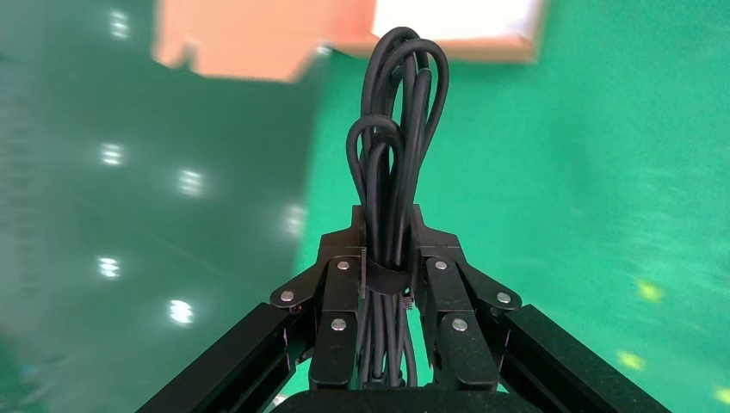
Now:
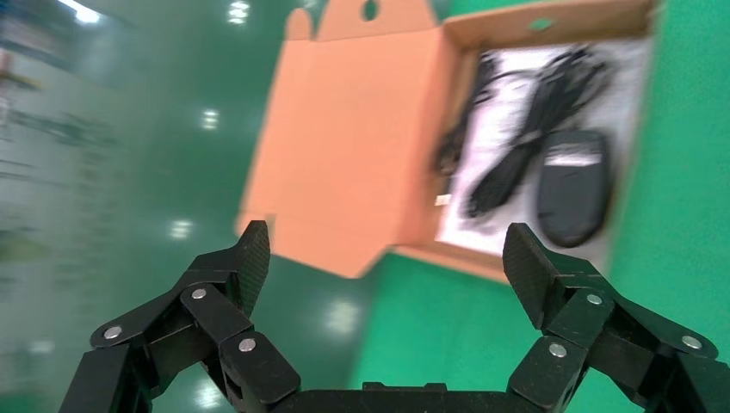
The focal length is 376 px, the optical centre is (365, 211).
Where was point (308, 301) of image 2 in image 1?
[251, 129]
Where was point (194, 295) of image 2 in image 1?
on the gripper
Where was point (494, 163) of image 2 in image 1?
out of view
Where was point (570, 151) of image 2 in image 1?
out of view
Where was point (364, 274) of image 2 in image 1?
[306, 85]
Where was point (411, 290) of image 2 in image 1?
[355, 89]
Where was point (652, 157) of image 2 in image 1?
out of view
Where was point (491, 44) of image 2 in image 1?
out of view
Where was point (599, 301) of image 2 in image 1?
on the gripper
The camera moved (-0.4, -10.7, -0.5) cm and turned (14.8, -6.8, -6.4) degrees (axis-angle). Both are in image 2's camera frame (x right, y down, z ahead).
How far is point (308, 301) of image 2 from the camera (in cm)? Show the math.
Same point in image 1: (251, 129)
Lens distortion: small
Without the rotation = (251, 129) rotated by (-14.8, 6.8, 6.4) degrees = (305, 219)
Shift in y = 219 - 301 = -82 px
Pixels from centre = 219 - 211 = 8 px
Depth = (focal length * move down - pixels from centre * move ahead) / shift = (376 * (-10.7) - 8 * (-0.5)) / (-82) = (-4023.2 - (-4)) / (-82) = -4019.2 / (-82) = 49.0 cm
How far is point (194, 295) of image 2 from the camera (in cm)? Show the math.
Same point in image 1: it moves with the camera, so can't triangulate
Estimated depth ≈ 10.4 cm
